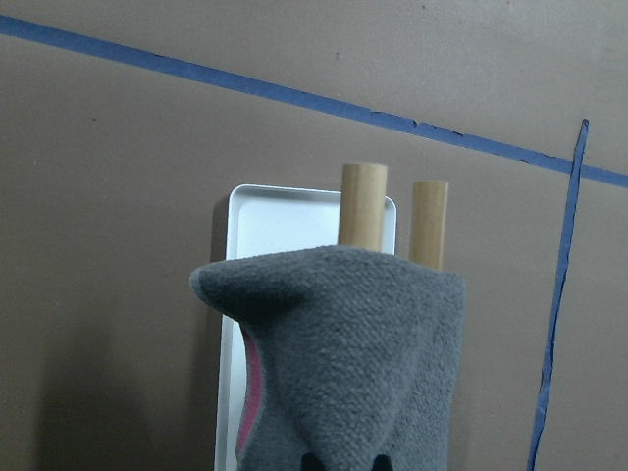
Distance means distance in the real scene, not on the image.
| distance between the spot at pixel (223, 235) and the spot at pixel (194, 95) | 84 millimetres |
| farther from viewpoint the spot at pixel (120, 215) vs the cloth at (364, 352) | The spot at pixel (120, 215) |
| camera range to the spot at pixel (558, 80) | 337 millimetres |
